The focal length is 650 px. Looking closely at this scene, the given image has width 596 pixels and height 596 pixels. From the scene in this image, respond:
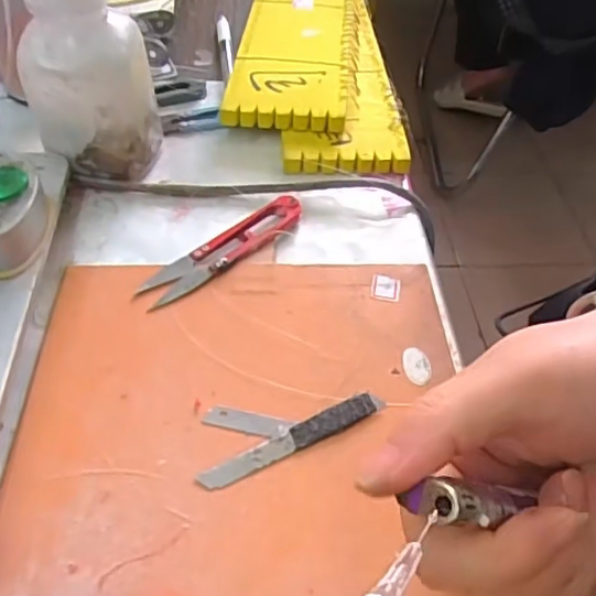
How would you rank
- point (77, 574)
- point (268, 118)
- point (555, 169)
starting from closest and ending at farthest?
point (77, 574)
point (268, 118)
point (555, 169)

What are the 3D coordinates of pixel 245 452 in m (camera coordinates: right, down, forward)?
(-0.021, 0.061, 0.275)

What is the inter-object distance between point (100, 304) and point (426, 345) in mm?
158

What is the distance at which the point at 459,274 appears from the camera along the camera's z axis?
50.85 inches

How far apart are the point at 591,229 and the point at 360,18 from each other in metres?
1.05

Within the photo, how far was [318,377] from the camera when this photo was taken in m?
0.30

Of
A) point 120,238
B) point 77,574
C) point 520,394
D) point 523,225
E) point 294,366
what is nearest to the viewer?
point 520,394

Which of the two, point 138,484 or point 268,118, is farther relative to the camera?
point 268,118

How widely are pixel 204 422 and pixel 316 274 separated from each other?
9.9cm

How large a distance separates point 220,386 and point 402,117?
236mm

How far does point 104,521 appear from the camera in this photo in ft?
0.84

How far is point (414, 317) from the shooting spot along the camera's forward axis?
0.32 m

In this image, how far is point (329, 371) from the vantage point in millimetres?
303

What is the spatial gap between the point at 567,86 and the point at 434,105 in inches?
23.70

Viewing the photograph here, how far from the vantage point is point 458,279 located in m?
1.28

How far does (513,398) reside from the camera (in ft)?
0.60

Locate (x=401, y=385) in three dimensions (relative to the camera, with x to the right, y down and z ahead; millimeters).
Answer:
(47, 38, 298)

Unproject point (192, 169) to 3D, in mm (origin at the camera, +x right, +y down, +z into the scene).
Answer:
(-64, -80, 391)

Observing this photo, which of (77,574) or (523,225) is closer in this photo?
(77,574)

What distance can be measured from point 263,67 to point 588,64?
838mm

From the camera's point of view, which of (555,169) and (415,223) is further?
(555,169)

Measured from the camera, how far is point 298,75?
1.414 feet

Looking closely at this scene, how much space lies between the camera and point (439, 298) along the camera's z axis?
0.34 meters
